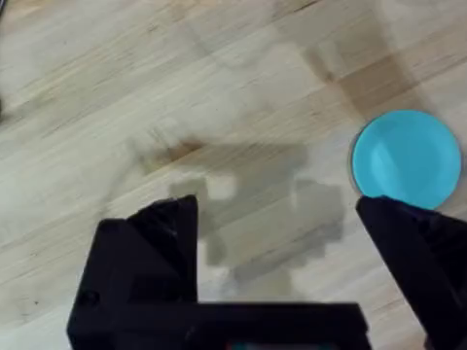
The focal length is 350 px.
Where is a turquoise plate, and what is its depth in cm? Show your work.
Pixel: (407, 156)
Edges: (354, 145), (461, 168)
Apparent size = sqrt((461 - 354)**2 + (168 - 145)**2) = 109 px
True size ~ 11.5 cm
Distance from the camera = focal length * true size / apparent size = 350 * 11.5 / 109 = 36.9 cm
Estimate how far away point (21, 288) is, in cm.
40.8
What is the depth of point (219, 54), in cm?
40.2
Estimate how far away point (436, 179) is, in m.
0.385
